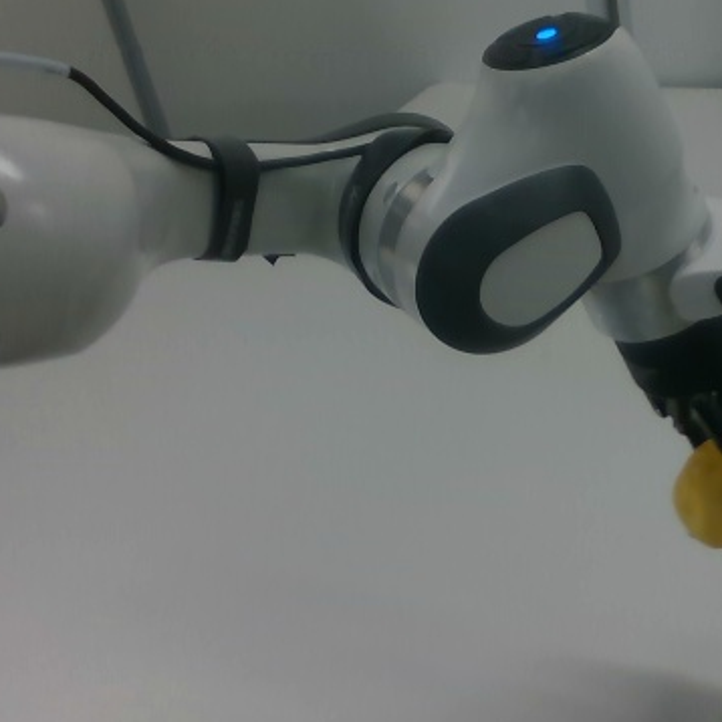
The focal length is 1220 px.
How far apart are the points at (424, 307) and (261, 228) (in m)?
0.113
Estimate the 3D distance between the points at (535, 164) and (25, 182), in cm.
23.8
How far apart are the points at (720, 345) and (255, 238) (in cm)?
27.1
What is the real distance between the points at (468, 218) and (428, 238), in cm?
2.2
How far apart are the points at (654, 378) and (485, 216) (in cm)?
18.1
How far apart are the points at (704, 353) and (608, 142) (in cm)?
15.7
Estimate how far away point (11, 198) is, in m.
0.478
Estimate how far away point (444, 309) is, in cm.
60.4
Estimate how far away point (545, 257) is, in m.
0.603
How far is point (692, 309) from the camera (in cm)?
67.5
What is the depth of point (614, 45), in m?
0.604
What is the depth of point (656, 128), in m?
0.626
